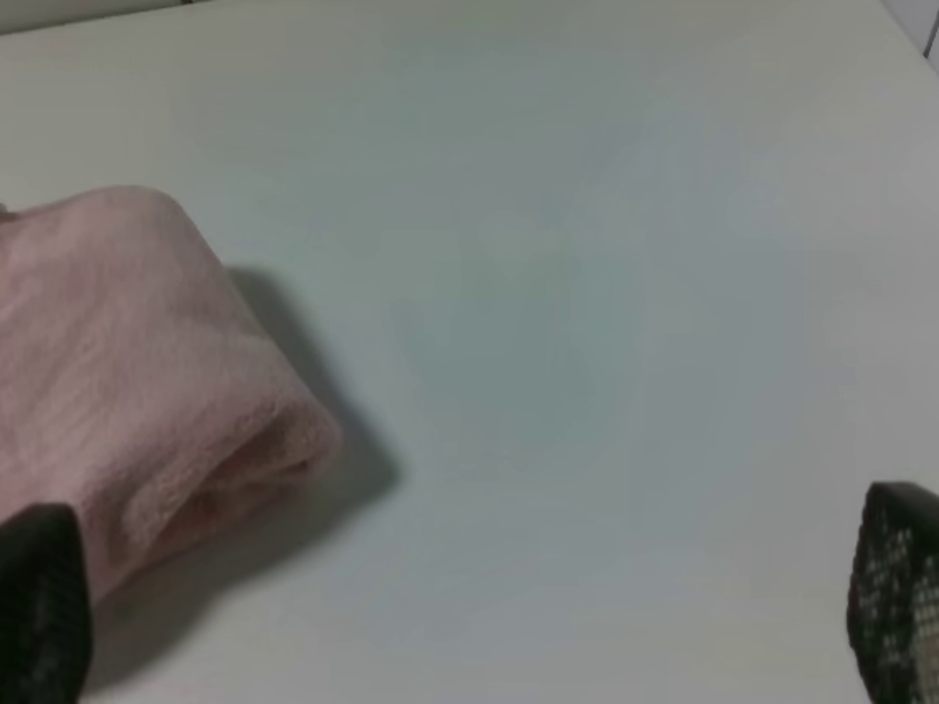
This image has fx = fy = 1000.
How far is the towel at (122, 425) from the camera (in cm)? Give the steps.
Physical span ≈ 16.8 cm
Opposite edges: (122, 188), (122, 582)
Apparent span = 582 - 188 = 394 px
Distance from the camera = focal length · physical span / apparent span = 1000 · 16.8 / 394 = 42.6 cm
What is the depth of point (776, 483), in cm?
40.6
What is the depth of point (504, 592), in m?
0.385
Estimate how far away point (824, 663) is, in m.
0.361
